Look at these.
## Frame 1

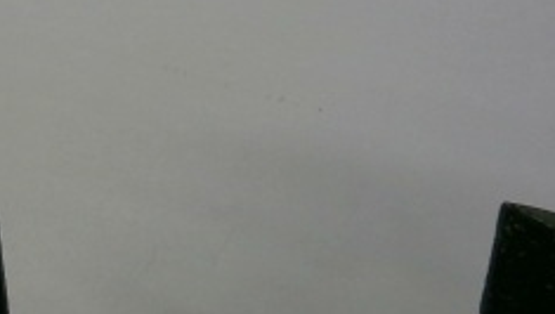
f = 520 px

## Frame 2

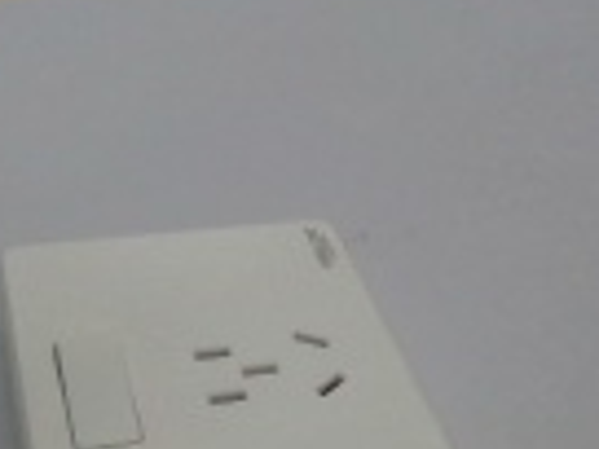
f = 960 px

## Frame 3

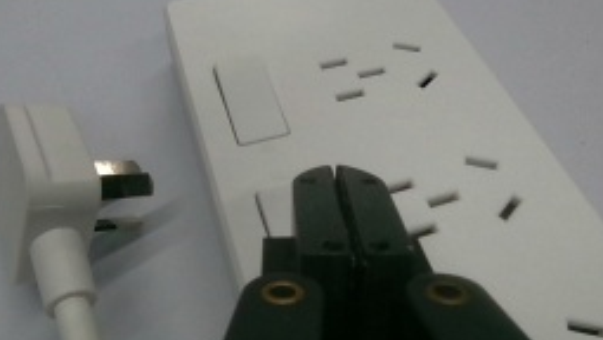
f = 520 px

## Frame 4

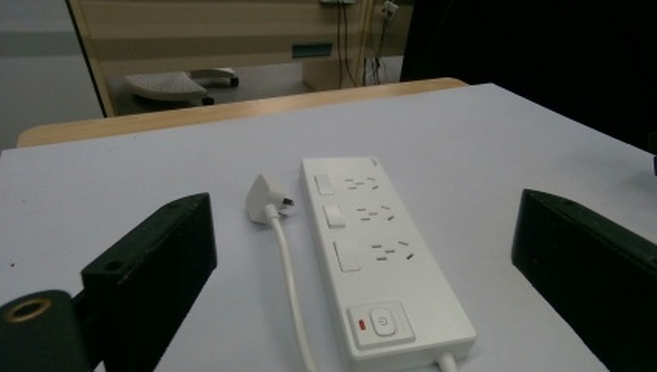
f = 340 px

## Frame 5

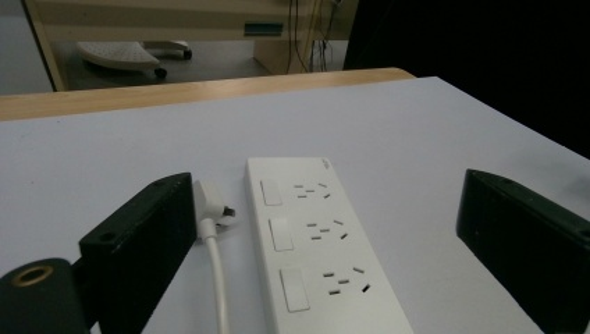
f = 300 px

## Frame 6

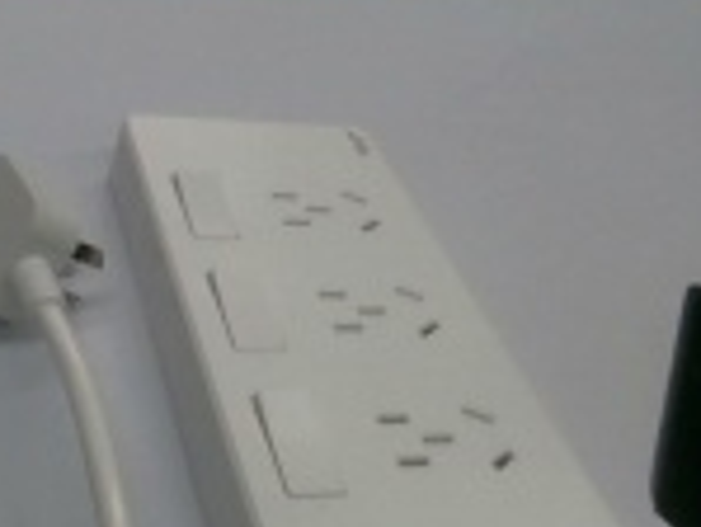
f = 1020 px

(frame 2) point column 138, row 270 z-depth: 22.4 centimeters
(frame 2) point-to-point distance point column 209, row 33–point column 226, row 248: 15.4 centimeters
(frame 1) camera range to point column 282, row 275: 14.8 centimeters
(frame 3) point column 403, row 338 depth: 7.4 centimeters
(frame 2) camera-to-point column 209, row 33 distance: 36.8 centimeters
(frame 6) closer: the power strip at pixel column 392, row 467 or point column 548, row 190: the power strip at pixel column 392, row 467
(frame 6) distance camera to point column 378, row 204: 32.2 centimeters
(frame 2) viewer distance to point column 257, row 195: 29.4 centimeters
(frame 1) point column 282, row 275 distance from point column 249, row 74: 9.1 centimeters
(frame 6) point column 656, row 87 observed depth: 51.7 centimeters
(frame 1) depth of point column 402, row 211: 16.5 centimeters
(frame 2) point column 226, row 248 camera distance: 23.5 centimeters
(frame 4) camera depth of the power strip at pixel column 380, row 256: 25.8 centimeters
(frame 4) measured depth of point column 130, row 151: 38.0 centimeters
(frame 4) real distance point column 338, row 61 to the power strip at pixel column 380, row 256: 174.0 centimeters
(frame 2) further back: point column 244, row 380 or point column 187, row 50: point column 187, row 50
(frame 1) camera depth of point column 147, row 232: 15.6 centimeters
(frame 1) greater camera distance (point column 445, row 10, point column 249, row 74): point column 445, row 10
